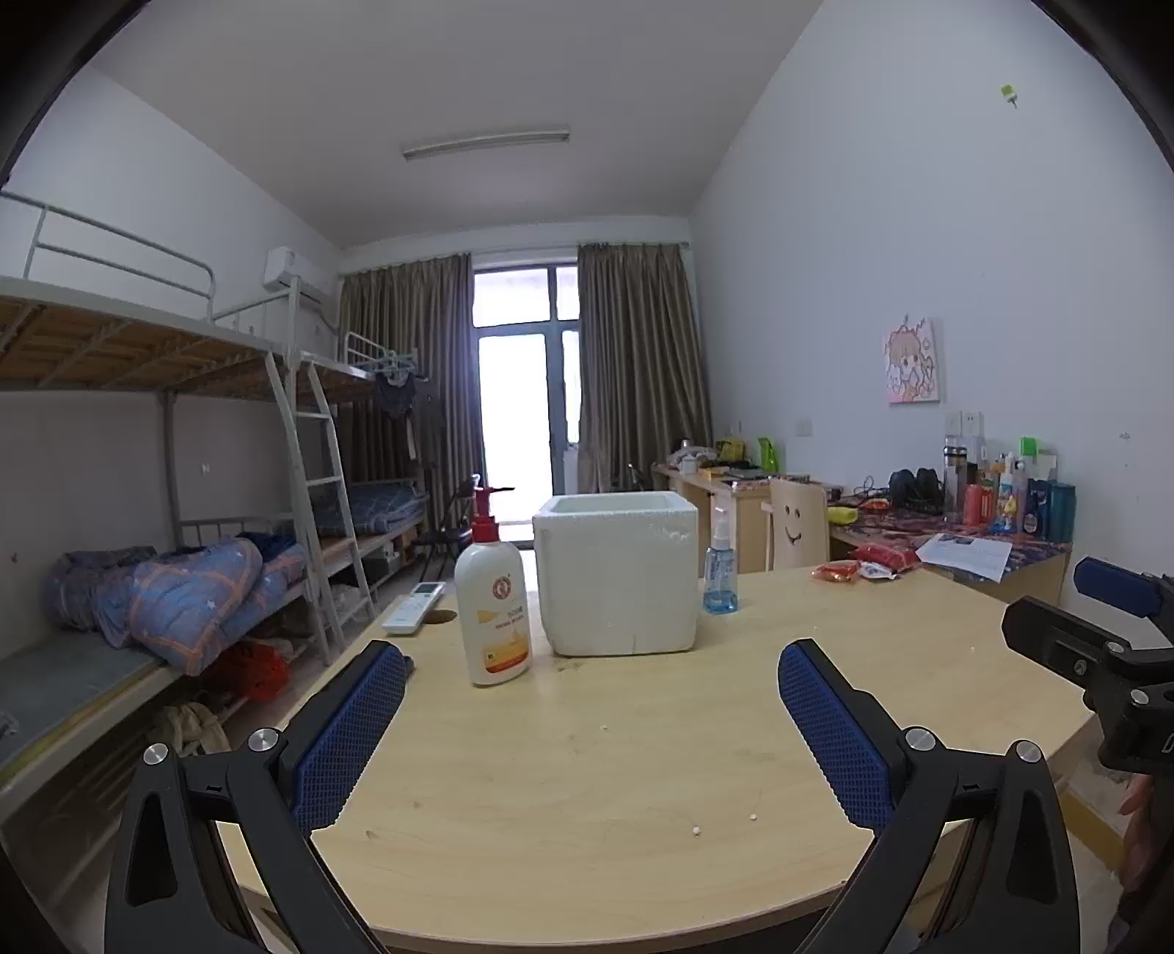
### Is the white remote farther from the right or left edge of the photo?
Right.

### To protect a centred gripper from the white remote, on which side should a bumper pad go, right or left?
Left.

